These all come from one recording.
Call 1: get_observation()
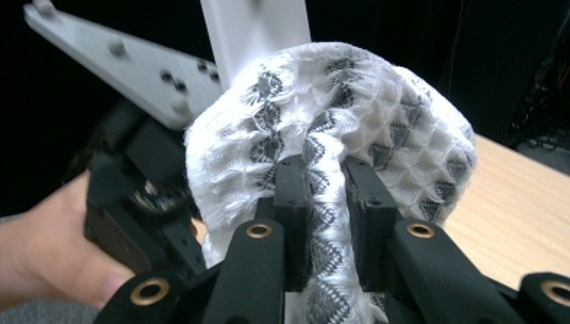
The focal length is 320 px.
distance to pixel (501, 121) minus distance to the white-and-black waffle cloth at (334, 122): 1521 mm.
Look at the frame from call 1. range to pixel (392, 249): 72 mm.
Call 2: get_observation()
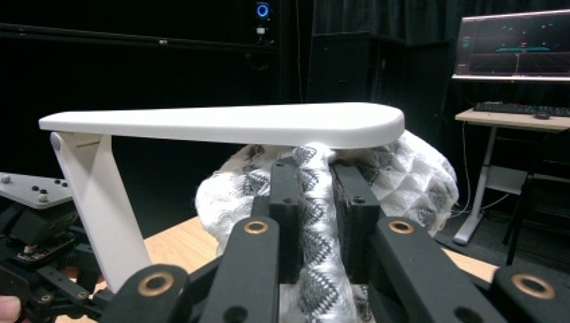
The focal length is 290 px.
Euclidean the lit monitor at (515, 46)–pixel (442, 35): 534 mm.
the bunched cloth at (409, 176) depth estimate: 120 mm.
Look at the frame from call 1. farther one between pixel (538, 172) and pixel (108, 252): Pixel (538, 172).
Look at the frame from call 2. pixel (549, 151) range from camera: 1183 mm.
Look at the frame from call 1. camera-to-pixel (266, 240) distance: 69 mm.
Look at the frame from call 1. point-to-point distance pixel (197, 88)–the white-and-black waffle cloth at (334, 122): 76 mm.
